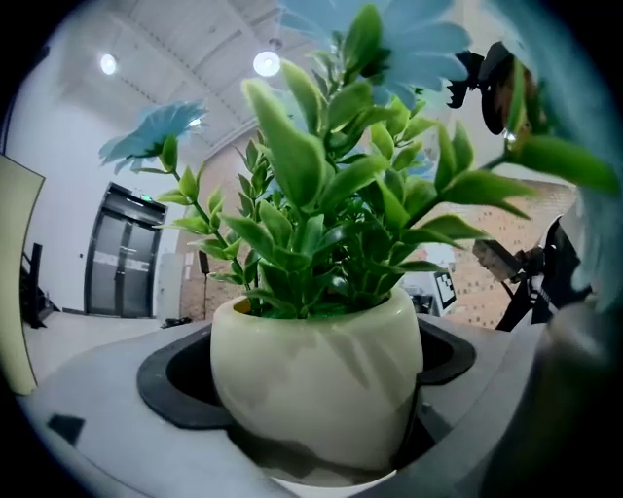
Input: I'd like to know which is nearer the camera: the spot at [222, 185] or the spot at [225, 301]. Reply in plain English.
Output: Closer: the spot at [225, 301]
